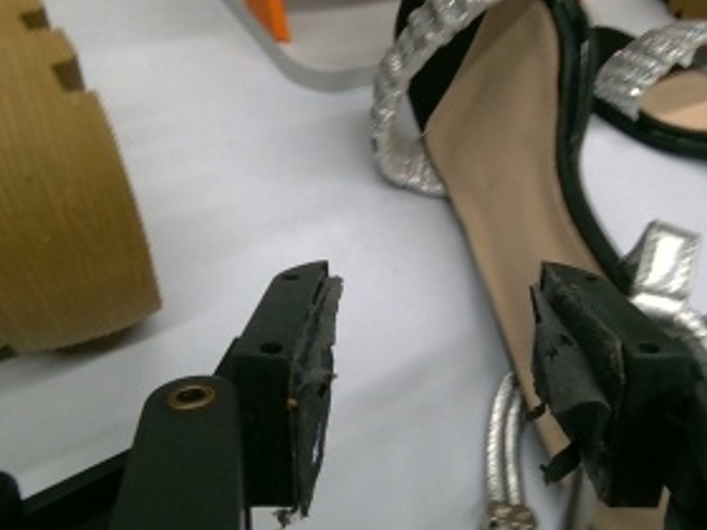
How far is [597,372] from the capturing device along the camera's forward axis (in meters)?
0.079

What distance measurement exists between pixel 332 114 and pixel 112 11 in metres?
0.137

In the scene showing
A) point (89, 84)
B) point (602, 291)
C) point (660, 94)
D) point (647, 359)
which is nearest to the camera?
point (647, 359)

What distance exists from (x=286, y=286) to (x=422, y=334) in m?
0.112

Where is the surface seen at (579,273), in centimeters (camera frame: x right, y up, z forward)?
(4.1, -0.2, 9.7)

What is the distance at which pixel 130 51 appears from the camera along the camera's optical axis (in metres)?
0.284

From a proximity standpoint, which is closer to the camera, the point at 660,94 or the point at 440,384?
the point at 440,384

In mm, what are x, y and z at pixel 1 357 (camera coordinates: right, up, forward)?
(-106, -28, 171)

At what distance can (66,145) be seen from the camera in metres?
0.122

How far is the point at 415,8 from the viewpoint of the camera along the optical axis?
0.234 m

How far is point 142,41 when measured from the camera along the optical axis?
0.291 m

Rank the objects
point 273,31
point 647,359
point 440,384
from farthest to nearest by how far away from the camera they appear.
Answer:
1. point 273,31
2. point 440,384
3. point 647,359

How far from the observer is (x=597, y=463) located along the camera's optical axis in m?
0.077

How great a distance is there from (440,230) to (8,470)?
0.553ft

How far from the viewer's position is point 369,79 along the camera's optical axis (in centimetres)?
29.4

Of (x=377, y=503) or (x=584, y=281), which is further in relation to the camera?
(x=377, y=503)

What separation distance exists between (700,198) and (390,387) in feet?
0.691

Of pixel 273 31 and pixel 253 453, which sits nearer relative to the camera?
pixel 253 453

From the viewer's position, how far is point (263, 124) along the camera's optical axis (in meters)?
0.262

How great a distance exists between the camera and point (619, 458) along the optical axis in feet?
0.240

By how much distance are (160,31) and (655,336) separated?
0.299m

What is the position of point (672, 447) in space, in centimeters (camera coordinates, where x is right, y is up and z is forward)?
(4.4, -2.5, 7.1)

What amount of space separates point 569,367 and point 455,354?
0.110 meters
